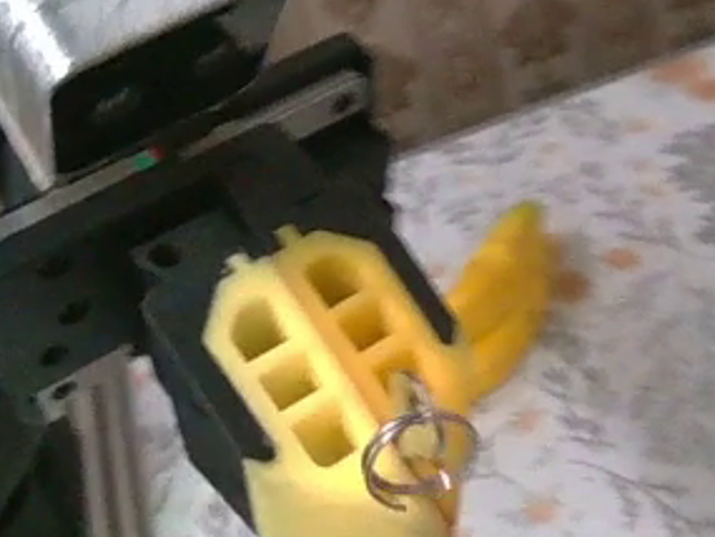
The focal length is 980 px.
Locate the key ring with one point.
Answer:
[417,455]

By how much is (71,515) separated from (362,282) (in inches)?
16.04

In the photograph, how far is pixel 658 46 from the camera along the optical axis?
845 mm

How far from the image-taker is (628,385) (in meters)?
0.54

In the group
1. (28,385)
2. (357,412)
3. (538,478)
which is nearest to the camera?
(357,412)

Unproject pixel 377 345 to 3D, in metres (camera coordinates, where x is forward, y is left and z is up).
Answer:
(0.188, -0.004, -0.015)

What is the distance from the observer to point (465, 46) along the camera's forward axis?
0.79m

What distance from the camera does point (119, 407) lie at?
61.5 cm

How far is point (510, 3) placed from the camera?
78.2cm

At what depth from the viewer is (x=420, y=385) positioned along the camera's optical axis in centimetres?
18.7

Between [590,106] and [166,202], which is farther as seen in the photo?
[590,106]

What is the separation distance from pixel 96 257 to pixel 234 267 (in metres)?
0.03

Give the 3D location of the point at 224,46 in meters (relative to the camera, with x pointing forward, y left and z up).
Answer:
(0.163, 0.022, 0.037)

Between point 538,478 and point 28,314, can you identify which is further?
point 538,478

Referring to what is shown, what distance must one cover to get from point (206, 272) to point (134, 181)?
24mm

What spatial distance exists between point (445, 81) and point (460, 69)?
0.02m

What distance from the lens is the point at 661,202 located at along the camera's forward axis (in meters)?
0.64

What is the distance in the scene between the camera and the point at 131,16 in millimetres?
138
